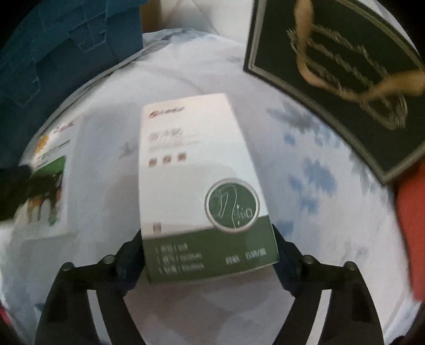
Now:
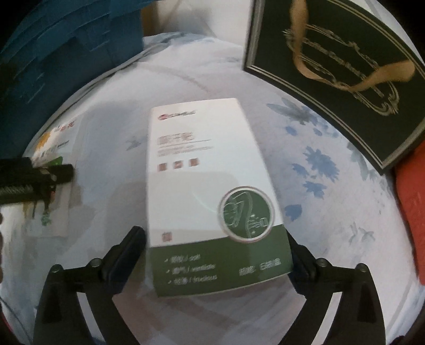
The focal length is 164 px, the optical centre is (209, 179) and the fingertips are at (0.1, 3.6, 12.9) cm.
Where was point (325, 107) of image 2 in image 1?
[329, 114]
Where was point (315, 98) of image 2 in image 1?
[318, 105]
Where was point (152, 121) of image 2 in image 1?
[144, 118]
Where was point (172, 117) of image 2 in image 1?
[162, 114]
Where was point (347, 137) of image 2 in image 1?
[349, 147]
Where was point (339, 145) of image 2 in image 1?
[340, 156]
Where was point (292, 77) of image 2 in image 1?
[295, 81]
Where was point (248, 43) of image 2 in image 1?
[249, 42]
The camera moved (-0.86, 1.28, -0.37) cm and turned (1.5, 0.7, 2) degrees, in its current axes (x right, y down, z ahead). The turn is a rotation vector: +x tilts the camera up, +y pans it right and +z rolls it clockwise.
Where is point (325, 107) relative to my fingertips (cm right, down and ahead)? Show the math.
Same point in image 1: (329, 114)
Lens distortion: too large to triangulate
Estimated depth: about 15.7 cm
Right of the camera: about 15.0 cm
Down from the camera: about -9.2 cm
Offset = (right, down, depth) - fingertips = (15.0, -9.2, 15.7) - (0.1, 3.6, 12.9) = (14.9, -12.8, 2.8) cm
Is that point where the fingertips would close? no
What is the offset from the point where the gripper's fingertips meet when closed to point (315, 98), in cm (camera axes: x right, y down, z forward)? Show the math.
Same point in image 1: (318, 105)
Lens distortion: too large to triangulate
Estimated depth: about 16.1 cm
Right of the camera: about 13.8 cm
Down from the camera: about -10.5 cm
Offset = (right, down, depth) - fingertips = (13.8, -10.5, 16.1) - (0.1, 3.6, 12.9) = (13.7, -14.1, 3.2) cm
Is that point where the fingertips would close? no
